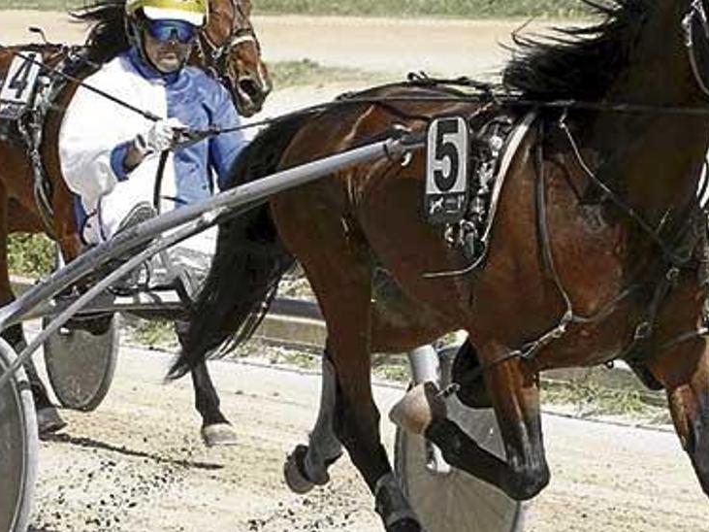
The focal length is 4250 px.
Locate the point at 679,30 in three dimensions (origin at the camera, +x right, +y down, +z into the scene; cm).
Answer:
(72, -52, 938)

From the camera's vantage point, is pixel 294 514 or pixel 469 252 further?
pixel 294 514

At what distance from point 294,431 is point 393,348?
3553 millimetres

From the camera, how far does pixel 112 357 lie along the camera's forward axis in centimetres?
1511

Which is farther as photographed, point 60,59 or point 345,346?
point 60,59

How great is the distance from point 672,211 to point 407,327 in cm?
187

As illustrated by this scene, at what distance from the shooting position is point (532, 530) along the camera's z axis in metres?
12.2

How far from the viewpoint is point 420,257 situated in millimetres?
10230

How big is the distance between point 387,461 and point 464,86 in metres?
1.00

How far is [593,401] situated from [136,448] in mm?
1880

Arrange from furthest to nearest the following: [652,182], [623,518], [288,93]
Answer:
[288,93], [623,518], [652,182]

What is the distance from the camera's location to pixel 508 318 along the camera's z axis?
9717 mm

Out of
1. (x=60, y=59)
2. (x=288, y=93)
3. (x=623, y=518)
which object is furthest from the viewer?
(x=288, y=93)

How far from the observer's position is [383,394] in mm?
16038

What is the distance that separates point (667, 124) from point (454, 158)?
576 millimetres

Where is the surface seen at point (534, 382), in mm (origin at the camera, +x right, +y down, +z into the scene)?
(412, 267, 9703)

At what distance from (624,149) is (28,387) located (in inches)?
84.3

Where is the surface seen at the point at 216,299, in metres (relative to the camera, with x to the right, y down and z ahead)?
(-0.39, 0.09, 11.99)

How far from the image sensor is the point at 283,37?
51235mm

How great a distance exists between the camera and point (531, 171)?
9762 mm

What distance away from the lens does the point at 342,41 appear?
4965cm

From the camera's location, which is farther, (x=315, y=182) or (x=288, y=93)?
(x=288, y=93)

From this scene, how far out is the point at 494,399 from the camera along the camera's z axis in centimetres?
978
